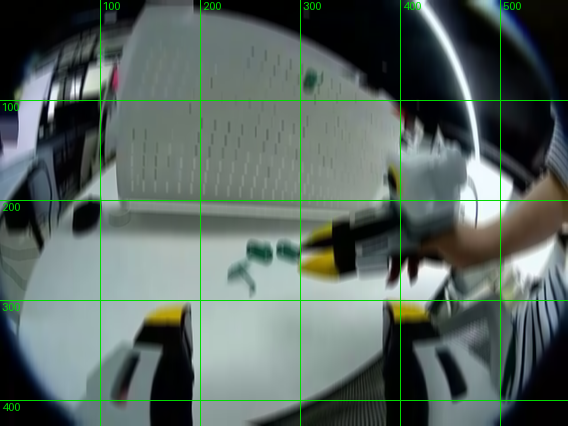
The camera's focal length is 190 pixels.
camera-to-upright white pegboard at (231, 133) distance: 31.1 centimetres
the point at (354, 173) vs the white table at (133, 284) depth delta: 31.6 centimetres
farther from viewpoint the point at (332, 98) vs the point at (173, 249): the point at (332, 98)
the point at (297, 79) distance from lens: 29.2 centimetres
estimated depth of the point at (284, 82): 28.9 centimetres
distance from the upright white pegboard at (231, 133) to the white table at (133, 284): 29.5 centimetres
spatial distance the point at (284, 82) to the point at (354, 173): 30.8 centimetres
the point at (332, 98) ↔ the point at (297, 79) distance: 9.2 centimetres
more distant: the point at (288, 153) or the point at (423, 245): the point at (288, 153)
